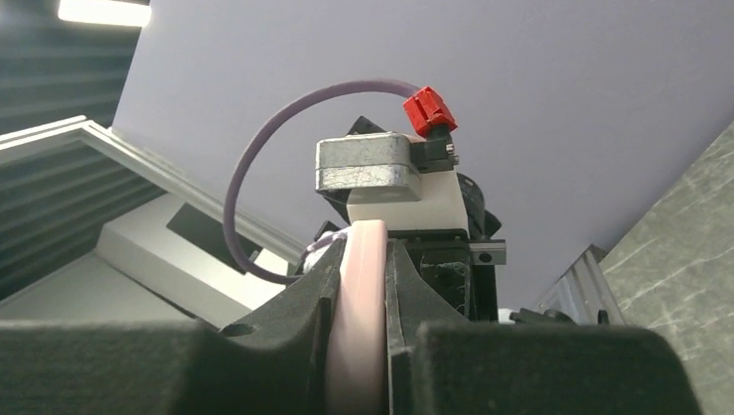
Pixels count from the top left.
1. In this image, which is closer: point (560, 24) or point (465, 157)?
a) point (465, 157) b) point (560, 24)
b) point (560, 24)
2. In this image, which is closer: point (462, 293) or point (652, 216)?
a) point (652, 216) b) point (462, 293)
b) point (462, 293)
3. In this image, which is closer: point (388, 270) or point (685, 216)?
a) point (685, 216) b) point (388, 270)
b) point (388, 270)
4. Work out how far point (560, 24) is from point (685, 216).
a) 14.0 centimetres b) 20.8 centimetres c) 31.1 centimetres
c) 31.1 centimetres
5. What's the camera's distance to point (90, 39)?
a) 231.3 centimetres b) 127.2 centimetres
a) 231.3 centimetres
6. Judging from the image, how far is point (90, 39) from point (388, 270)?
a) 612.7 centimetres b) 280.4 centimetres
b) 280.4 centimetres
